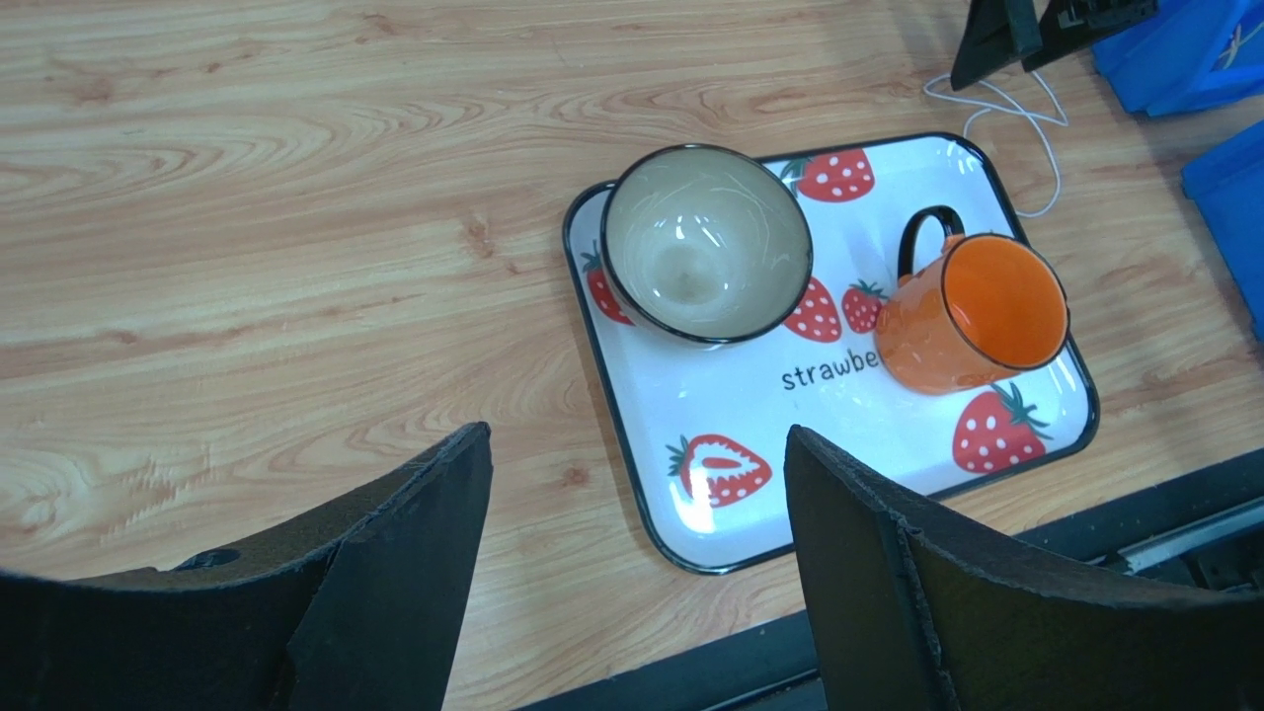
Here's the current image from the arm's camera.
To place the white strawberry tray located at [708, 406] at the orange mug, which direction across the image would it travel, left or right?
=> Right.
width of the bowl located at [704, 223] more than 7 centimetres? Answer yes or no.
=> Yes.
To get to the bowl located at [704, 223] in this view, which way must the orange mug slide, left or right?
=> Left.
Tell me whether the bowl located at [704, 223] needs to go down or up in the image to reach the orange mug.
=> Down.
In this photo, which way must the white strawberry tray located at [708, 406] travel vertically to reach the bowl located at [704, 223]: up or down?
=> Up.
